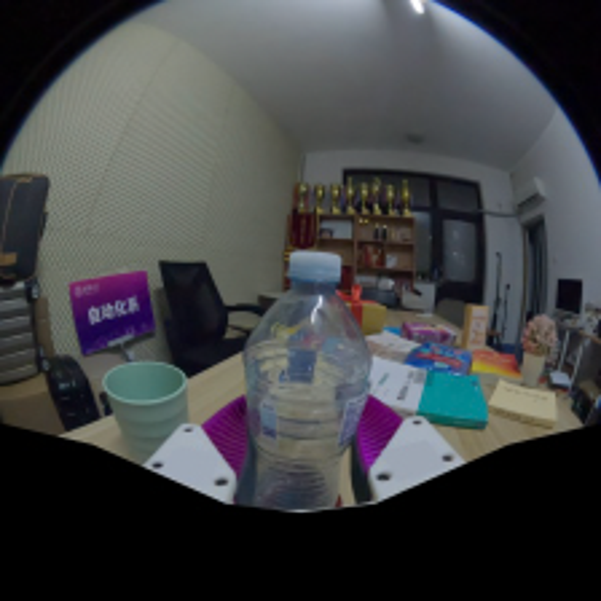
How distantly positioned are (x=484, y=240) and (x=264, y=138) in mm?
3554

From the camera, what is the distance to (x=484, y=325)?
0.612 metres

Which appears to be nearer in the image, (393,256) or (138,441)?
(138,441)

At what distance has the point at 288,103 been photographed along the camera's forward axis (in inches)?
81.52

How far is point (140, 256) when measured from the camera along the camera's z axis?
1.279m

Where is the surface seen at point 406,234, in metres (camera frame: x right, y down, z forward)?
(1.502, -0.927, 3.051)

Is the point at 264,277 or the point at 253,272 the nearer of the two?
the point at 253,272

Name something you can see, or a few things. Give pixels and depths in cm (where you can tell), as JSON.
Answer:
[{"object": "clear plastic water bottle", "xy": [304, 385]}, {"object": "black office chair", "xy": [194, 307], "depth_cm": 140.1}, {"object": "wooden table", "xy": [476, 438], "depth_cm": 21.3}, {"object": "pale green cup", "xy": [146, 406], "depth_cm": 12.9}, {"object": "purple sign", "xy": [111, 309], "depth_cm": 104.1}]

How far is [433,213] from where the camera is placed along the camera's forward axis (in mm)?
3045

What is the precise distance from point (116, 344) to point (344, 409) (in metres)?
1.547

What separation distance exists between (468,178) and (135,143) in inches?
170.10

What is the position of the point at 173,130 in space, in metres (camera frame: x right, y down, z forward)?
(-0.974, -1.277, 1.193)

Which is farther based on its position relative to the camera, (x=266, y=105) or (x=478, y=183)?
(x=478, y=183)

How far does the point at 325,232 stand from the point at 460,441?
3.339 meters

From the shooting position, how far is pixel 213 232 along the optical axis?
1.958 meters

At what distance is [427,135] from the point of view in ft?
7.602

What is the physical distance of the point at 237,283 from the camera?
96.40 inches

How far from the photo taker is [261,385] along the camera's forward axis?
87 millimetres
